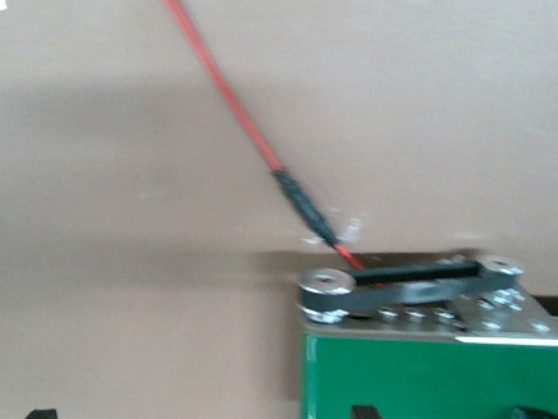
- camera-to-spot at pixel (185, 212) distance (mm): 310
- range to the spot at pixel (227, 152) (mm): 297
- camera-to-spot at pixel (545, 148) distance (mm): 295
